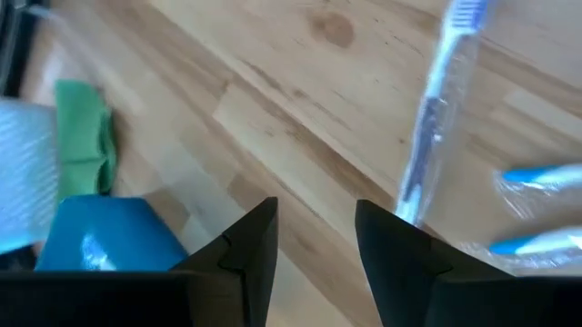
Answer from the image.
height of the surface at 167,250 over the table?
0.7 in
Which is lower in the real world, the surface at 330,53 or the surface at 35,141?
the surface at 330,53
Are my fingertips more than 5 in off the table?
no
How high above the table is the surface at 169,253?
0.7 in
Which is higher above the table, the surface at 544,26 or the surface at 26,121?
the surface at 26,121
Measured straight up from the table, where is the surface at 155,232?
0.6 in
